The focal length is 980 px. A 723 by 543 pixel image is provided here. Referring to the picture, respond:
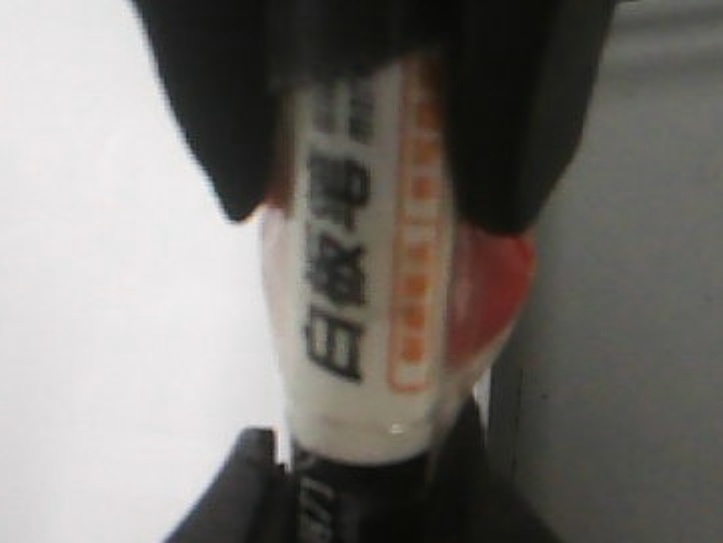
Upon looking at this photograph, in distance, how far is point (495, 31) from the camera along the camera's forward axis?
0.068 meters

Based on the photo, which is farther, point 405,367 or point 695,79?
point 695,79

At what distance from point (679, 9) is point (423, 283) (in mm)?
1123

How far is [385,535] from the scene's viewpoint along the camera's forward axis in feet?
0.306

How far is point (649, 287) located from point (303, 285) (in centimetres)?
100.0

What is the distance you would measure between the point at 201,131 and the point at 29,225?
9.83 inches

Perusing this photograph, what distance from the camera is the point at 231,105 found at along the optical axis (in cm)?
8.4

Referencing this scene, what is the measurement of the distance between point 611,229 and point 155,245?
81.2cm

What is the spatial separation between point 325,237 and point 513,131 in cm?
1.8

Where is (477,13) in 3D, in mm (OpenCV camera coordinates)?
(8, -18, 68)

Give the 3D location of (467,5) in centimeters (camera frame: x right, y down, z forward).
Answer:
(0.7, -1.8, 6.8)

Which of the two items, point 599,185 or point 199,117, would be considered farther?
point 599,185

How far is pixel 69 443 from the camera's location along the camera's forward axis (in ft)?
1.043

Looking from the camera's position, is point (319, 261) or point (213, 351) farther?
point (213, 351)

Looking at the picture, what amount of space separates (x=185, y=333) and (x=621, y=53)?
90.3cm

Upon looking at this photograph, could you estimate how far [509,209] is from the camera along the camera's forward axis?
83 millimetres

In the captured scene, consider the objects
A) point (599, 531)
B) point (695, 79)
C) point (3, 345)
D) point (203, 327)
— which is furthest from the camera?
point (695, 79)

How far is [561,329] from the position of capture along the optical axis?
1.064m

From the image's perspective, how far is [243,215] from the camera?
95 mm

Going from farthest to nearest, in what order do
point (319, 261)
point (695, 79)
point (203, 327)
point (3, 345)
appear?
point (695, 79) → point (203, 327) → point (3, 345) → point (319, 261)

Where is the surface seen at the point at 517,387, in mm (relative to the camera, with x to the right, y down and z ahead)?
(170, 126, 1065)

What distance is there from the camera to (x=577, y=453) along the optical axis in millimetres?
1018

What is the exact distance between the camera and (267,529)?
0.304 ft
